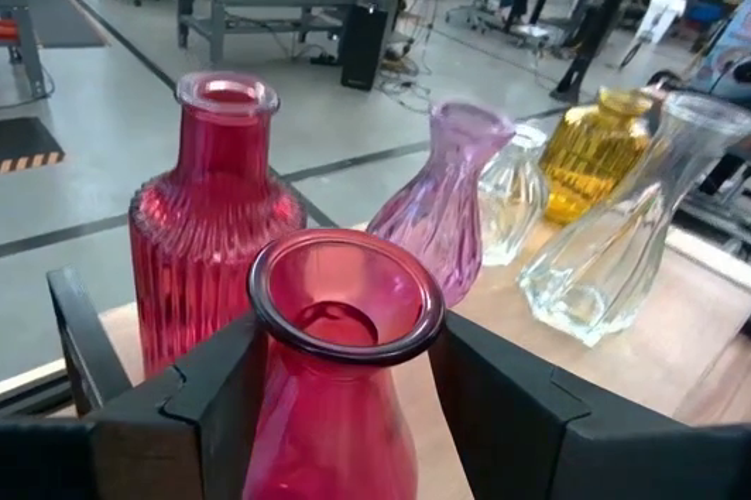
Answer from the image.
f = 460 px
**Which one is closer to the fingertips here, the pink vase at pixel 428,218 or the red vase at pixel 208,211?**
the red vase

